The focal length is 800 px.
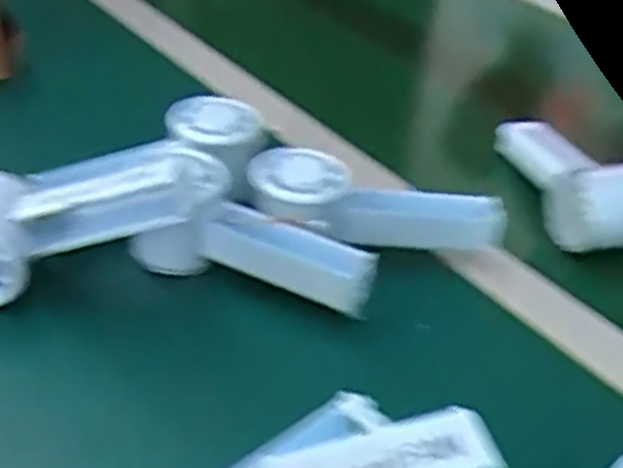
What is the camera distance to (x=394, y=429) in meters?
0.34

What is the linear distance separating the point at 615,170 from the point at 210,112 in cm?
27.4

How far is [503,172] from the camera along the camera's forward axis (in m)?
0.68

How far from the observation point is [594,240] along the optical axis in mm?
529

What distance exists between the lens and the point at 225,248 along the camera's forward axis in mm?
477

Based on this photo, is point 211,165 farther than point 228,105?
No

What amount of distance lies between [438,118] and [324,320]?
1871 millimetres

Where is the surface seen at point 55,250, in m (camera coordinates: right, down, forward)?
(-0.141, 0.009, 0.440)

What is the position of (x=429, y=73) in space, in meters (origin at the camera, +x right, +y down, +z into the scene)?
(0.330, -0.450, 2.255)

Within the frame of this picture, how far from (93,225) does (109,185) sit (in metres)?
0.03

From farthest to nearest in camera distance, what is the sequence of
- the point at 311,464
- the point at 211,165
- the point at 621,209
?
the point at 621,209 → the point at 211,165 → the point at 311,464

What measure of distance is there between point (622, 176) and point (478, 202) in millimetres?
110

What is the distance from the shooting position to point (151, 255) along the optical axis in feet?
1.53

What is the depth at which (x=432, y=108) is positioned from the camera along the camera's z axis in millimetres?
2321

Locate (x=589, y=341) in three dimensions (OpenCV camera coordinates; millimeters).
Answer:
(206, 80, 598)

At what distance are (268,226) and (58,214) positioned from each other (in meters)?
0.12

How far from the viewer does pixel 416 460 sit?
0.33m

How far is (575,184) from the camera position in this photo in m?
0.53

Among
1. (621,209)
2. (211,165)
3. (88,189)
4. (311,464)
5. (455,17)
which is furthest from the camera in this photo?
(455,17)

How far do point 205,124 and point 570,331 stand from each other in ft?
1.00

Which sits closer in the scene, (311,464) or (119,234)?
(311,464)

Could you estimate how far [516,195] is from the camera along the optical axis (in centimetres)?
69.2
